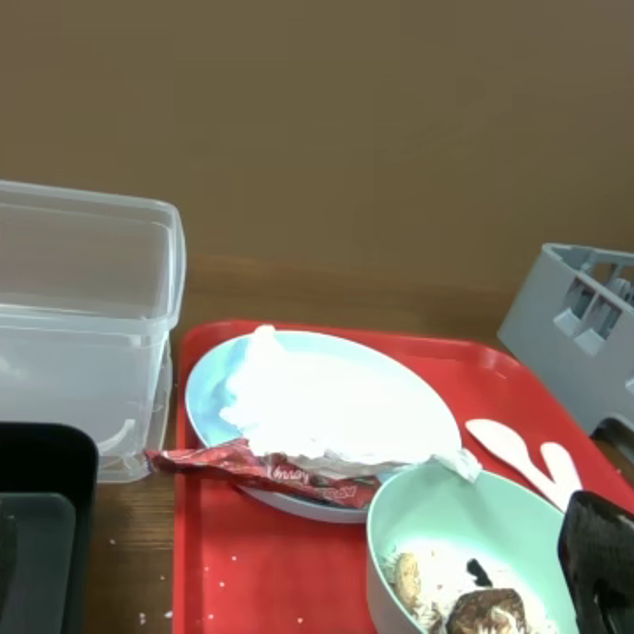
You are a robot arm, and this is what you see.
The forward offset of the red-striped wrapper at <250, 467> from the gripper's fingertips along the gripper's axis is 0.156 m.
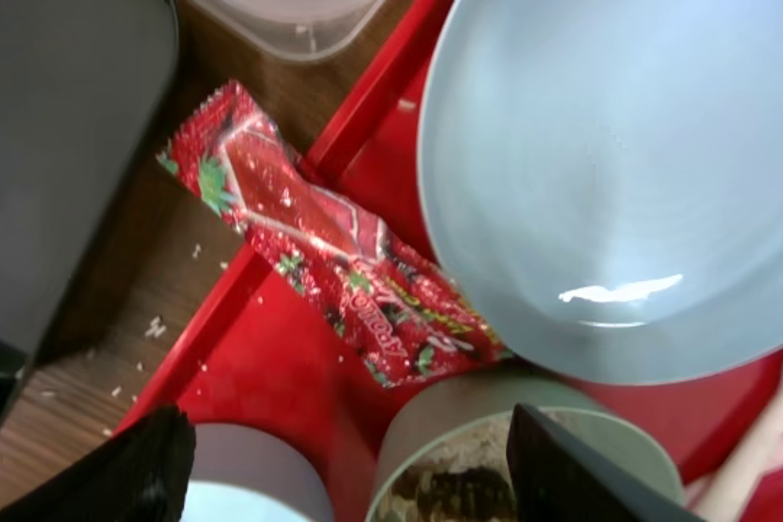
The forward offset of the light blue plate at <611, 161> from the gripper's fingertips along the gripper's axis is 0.101 m.
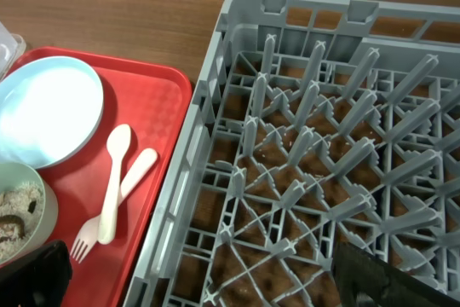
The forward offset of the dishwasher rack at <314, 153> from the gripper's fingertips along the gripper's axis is 0.231 m.
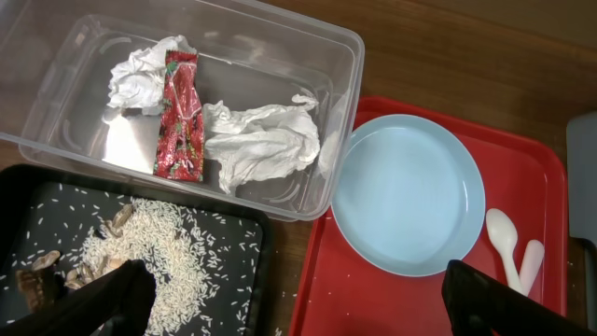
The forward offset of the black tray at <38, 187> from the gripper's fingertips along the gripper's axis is 0.208 m.
